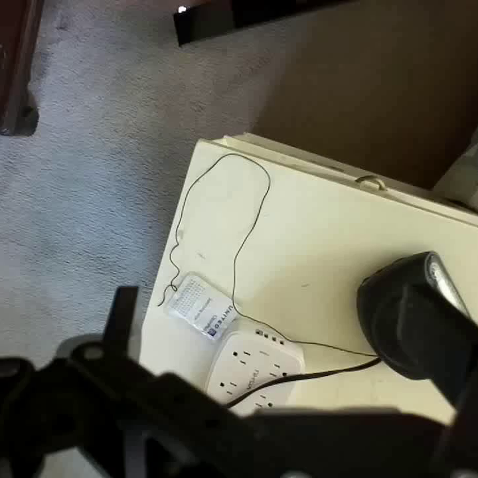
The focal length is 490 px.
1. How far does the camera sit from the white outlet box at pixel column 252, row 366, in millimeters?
579
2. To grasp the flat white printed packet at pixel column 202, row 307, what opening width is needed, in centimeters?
8
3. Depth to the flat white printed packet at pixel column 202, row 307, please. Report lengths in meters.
0.61
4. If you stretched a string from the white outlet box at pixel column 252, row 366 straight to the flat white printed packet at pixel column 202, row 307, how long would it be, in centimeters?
9
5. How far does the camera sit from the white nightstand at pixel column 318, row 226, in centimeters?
56
